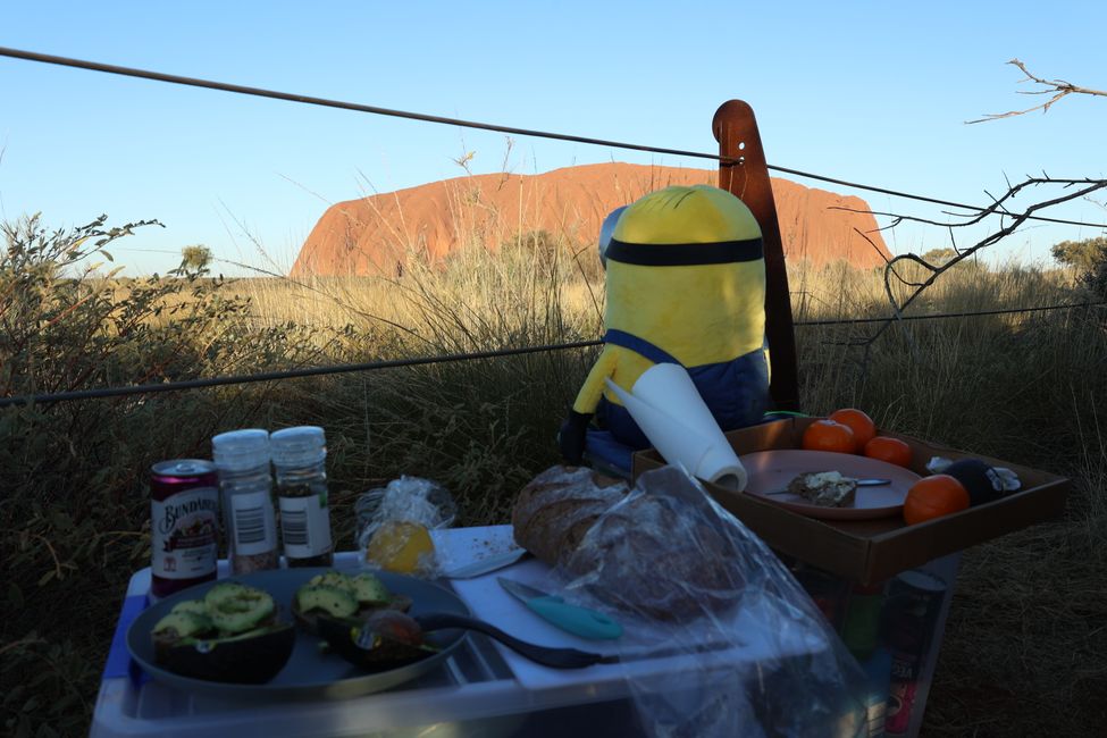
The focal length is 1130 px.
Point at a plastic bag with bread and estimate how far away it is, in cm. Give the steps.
Position in the image: (693, 603)
Edge pixels: (536, 477), (856, 732)
Size in pixels = sqrt((856 - 536)^2 + (732 - 477)^2) = 409 px
True size ≈ 33.8 cm
Depth = focal length * true size / size in pixels = 1130 * 33.8 / 409 = 93.4 cm
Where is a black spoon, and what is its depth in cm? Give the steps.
Position in the image: (411, 648)
Edge pixels: (320, 632), (615, 657)
Size in pixels = sqrt((615 - 320)^2 + (657 - 632)^2) = 296 px
True size ≈ 21.5 cm
Depth = focal length * true size / size in pixels = 1130 * 21.5 / 296 = 82.1 cm
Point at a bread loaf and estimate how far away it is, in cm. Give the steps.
Position in the image: (628, 544)
Edge pixels: (517, 501), (739, 587)
Size in pixels = sqrt((739 - 517)^2 + (587 - 501)^2) = 238 px
True size ≈ 20.6 cm
Depth = focal length * true size / size in pixels = 1130 * 20.6 / 238 = 97.8 cm
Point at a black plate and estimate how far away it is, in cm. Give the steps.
Position in the image: (304, 654)
Edge pixels: (131, 654), (464, 634)
Size in pixels = sqrt((464 - 131)^2 + (654 - 634)^2) = 334 px
True size ≈ 24.7 cm
Depth = focal length * true size / size in pixels = 1130 * 24.7 / 334 = 83.6 cm
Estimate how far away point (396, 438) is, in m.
2.04
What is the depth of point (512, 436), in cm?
200.1
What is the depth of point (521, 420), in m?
2.05
